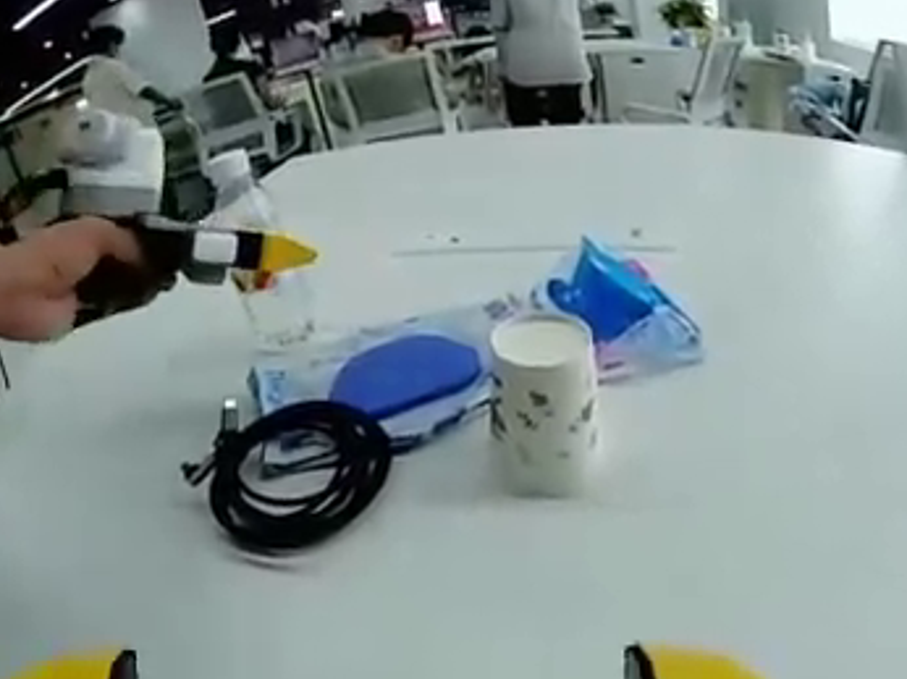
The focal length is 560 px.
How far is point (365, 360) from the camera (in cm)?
40.8
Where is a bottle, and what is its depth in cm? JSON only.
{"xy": [276, 300], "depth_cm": 43.9}
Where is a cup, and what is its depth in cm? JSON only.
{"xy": [543, 415], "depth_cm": 26.6}
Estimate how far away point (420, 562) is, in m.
0.28
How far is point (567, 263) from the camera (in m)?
0.48
